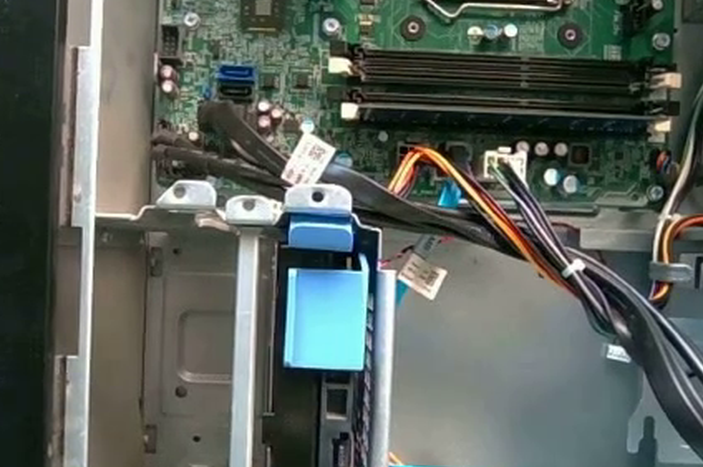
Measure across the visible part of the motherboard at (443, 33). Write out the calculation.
Physical size: about 24.3 cm
Opposite edges: (159, 33), (673, 33)
Size in the image = 673 - 159 = 514 px
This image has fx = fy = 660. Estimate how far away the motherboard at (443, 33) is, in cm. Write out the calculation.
Depth = focal length * physical size / size in the image = 660 * 24.3 / 514 = 31.2 cm
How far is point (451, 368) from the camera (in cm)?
33.0
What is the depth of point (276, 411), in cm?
17.5
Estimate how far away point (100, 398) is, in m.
0.246
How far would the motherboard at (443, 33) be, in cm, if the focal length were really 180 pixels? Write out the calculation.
Depth = focal length * physical size / size in the image = 180 * 24.3 / 514 = 8.5 cm
